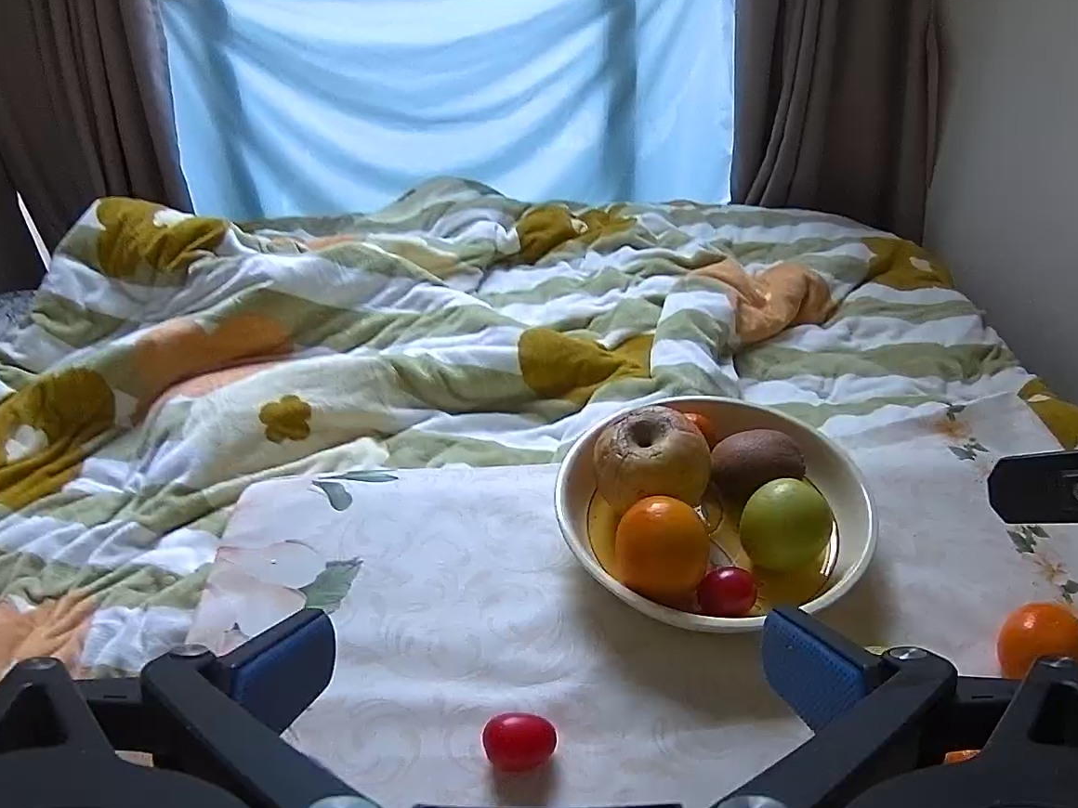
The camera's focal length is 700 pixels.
<question>Which side edge of the image, right or left, would the cloth located at 837,83 reach if pushed sideways along the longest route out?</question>
<answer>left</answer>
<question>Say the bowl located at 833,473 is blown rightward. Does it drift toward the edge or the middle of the image?</question>
<answer>the edge</answer>
